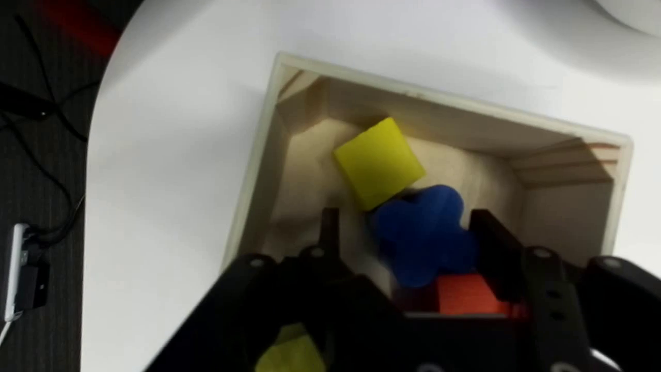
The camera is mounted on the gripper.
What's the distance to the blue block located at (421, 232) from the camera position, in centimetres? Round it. 15cm.
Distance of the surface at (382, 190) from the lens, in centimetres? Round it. 16cm.
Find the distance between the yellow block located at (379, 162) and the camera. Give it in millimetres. 160mm.
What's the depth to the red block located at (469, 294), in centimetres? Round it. 15cm.
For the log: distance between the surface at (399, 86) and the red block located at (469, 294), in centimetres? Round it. 9cm.
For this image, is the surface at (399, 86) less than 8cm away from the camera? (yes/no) No.
